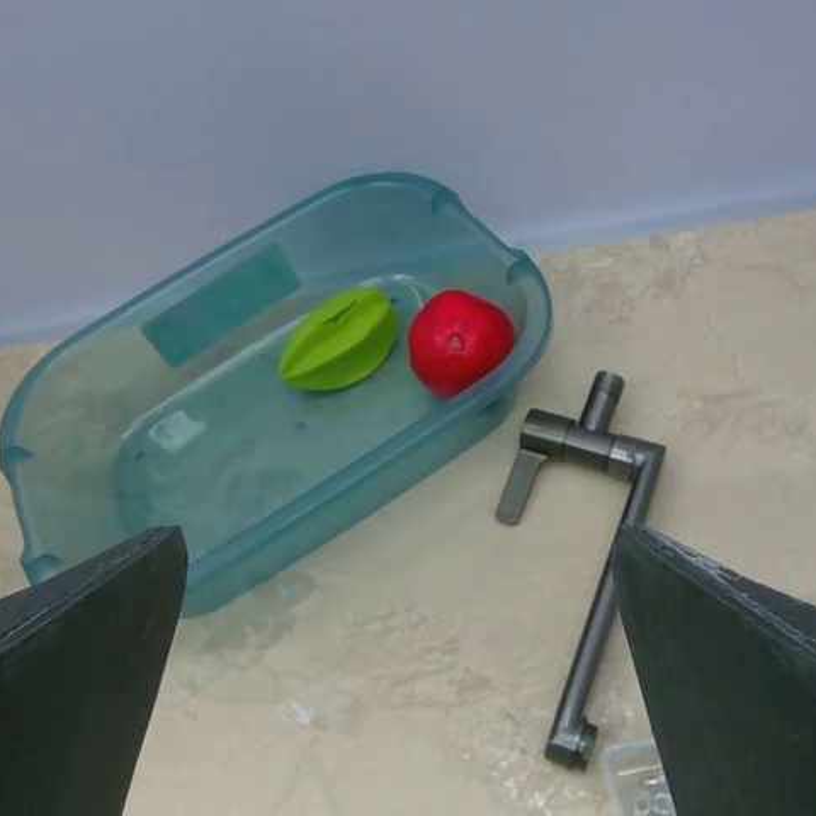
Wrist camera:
The left/right displacement of the red round fruit near (463, 340) relative to the tool tip is 40 mm right.
The teal tub near (181, 459) sits 449 mm from the gripper's fingertips.
To line the gripper up with the green ridged fruit near (337, 339), it needs to move 46 mm left.
Measured sideways from the fingers, the position of the grey metal crank near (590, 655) is 100 mm right.
Moving straight along its axis, the tool tip reaches the level of the red round fruit near (463, 340) after 275 mm.
The approach-axis offset between the TCP and the grey metal crank near (590, 655) is 92 mm.
